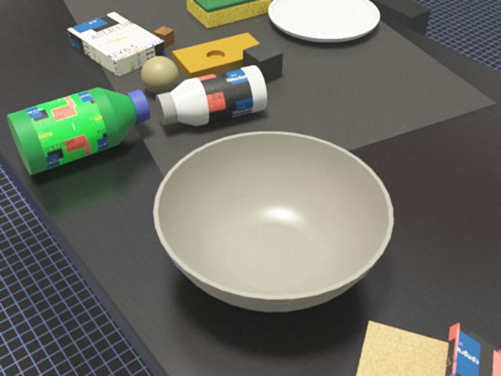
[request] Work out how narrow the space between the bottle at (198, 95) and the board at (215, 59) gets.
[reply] 2.0 inches
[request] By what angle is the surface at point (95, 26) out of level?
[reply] 0°
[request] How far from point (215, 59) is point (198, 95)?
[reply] 5.3 inches
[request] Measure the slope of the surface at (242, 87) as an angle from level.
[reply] 45°
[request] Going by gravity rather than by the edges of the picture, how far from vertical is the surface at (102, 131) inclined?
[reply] 11°
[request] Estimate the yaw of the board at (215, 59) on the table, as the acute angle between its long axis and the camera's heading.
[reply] 62°
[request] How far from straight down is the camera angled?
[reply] 48°
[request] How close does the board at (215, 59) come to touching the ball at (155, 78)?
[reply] 0.7 inches
